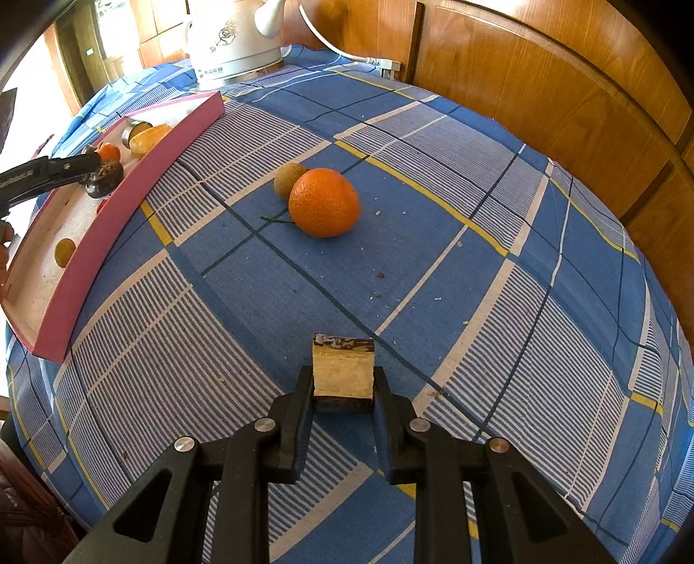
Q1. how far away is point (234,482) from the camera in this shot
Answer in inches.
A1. 2.0 in.

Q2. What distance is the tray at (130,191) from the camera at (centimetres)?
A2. 14.7 cm.

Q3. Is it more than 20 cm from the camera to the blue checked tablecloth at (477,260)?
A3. No.

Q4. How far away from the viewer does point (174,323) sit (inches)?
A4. 5.1 in.

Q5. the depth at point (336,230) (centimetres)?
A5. 14.2 cm.

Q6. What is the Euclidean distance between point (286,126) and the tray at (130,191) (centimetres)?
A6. 15.2 cm.

